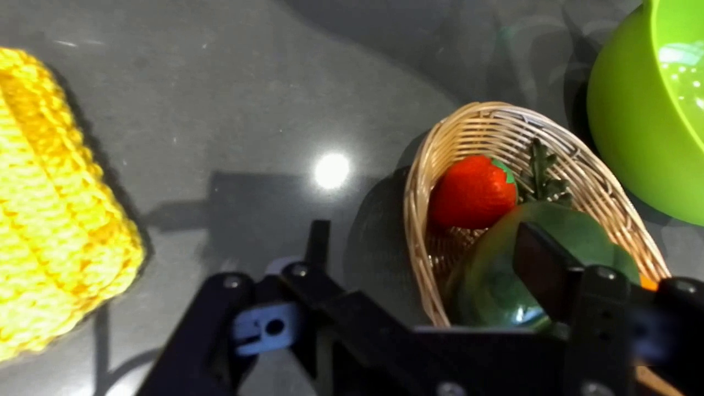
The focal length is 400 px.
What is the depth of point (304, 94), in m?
0.266
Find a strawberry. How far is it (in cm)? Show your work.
Position in the image: (473, 198)
Endpoints: (471, 229), (474, 156)
Size in pixels = √((474 - 471)² + (229 - 156)²) = 73 px
Physical size ≈ 4.3 cm
Depth = focal length × physical size / size in pixels = 400 × 4.3 / 73 = 23.6 cm
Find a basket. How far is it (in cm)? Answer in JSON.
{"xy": [492, 128], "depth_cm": 25.0}
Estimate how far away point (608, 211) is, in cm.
26.2
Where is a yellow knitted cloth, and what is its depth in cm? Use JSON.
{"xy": [72, 252], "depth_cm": 17.4}
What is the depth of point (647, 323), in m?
0.113
